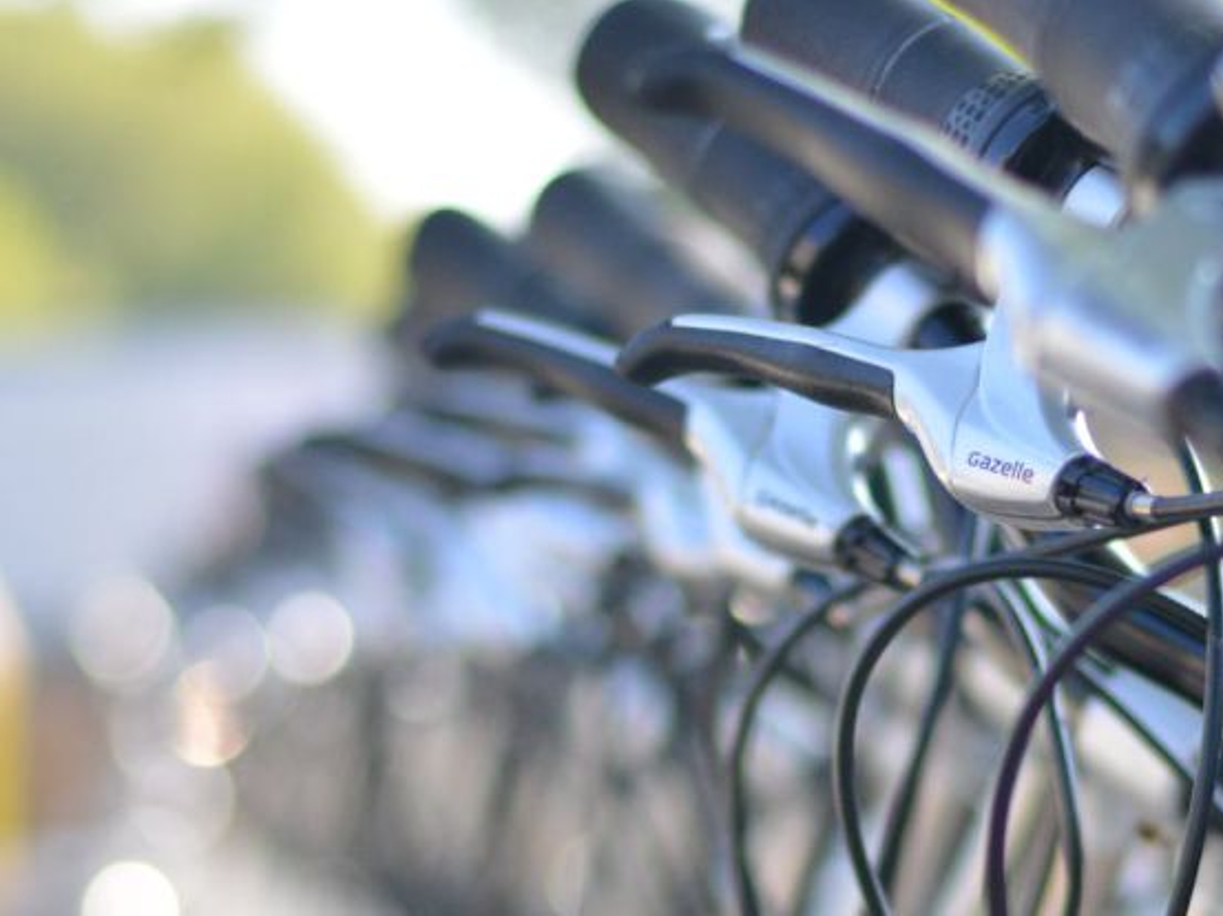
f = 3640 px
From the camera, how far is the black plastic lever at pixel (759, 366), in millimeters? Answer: 945
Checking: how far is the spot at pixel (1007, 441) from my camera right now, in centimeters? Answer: 86.8
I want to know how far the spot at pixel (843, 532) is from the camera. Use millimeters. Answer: 996
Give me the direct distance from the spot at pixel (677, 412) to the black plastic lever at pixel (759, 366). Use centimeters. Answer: 12.5
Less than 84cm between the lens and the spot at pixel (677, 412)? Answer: no
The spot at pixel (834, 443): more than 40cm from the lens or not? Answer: yes
